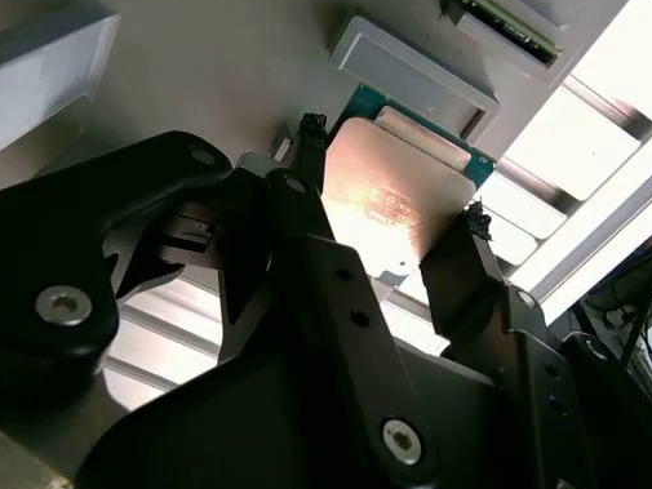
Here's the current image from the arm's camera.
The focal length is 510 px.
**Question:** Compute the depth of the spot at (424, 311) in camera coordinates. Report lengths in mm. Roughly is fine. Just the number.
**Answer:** 249

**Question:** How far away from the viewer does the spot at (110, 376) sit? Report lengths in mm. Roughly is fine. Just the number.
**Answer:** 284

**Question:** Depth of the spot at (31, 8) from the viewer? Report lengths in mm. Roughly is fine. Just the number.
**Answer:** 171

